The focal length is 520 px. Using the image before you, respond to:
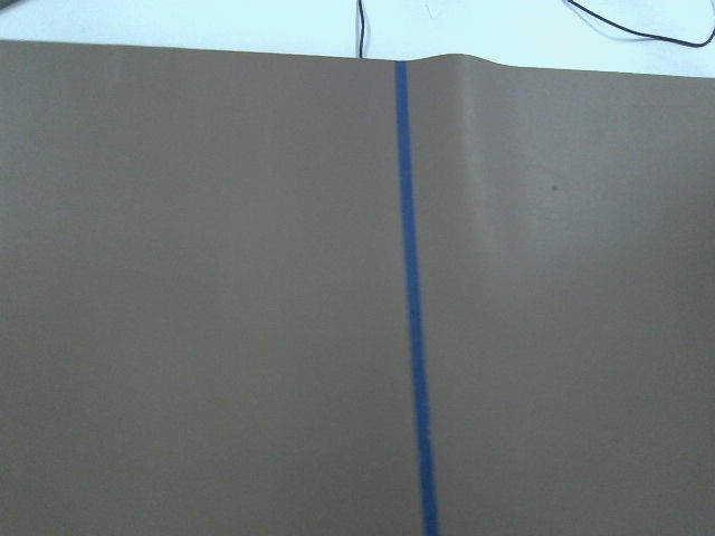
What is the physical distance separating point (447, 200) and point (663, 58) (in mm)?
356

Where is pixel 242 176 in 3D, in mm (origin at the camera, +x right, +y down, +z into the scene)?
(-88, -72, 399)

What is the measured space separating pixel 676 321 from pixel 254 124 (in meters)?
0.352

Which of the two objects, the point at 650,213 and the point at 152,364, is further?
the point at 650,213

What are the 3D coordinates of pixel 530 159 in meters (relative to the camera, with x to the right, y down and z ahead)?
(0.138, -0.090, 0.417)

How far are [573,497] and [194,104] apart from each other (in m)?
0.399

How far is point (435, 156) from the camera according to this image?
0.414 metres

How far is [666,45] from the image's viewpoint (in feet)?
1.872

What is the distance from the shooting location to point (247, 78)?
0.425 meters

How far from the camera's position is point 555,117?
42.9 centimetres

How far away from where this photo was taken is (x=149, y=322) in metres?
0.363

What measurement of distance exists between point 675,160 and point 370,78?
10.14 inches

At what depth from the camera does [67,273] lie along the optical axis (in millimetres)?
371

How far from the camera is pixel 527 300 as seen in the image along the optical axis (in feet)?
1.246

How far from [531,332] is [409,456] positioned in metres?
0.123

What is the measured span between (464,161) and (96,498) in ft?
1.154

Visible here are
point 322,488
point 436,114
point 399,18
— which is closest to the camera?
point 322,488

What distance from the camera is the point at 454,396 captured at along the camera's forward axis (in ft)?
1.170

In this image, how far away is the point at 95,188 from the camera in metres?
0.390

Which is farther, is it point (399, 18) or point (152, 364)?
point (399, 18)

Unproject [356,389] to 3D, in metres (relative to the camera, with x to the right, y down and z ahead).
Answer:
(-0.001, 0.081, 0.355)

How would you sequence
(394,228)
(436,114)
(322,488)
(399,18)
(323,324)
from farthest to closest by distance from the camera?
1. (399,18)
2. (436,114)
3. (394,228)
4. (323,324)
5. (322,488)

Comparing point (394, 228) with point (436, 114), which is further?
point (436, 114)
